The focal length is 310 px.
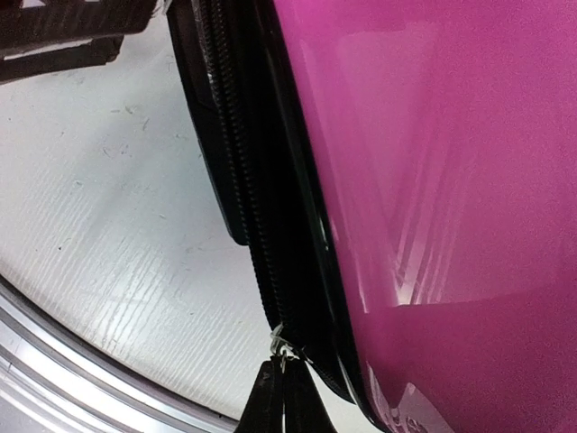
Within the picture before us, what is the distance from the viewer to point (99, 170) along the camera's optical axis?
17.4cm

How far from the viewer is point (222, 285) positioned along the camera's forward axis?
0.675 ft

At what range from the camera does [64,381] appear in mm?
165

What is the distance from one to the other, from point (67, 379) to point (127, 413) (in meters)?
0.052

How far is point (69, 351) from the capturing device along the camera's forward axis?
168 mm

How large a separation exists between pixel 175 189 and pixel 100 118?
7.0 cm

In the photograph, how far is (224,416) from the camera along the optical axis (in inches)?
8.41

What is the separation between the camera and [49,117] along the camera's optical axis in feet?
0.519

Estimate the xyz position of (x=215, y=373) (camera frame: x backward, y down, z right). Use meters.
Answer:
(-0.209, 0.117, -0.050)

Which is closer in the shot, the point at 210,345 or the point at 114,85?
the point at 114,85

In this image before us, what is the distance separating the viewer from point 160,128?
0.602 ft

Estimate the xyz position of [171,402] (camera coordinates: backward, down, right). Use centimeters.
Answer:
(-19.5, 13.9, -8.3)

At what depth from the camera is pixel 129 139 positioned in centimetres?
17.8

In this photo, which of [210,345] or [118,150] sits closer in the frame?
[118,150]

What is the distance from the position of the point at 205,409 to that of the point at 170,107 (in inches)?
8.80

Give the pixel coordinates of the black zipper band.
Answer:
(261, 226)

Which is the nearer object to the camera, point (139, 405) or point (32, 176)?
point (32, 176)

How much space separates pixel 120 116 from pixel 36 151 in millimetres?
64
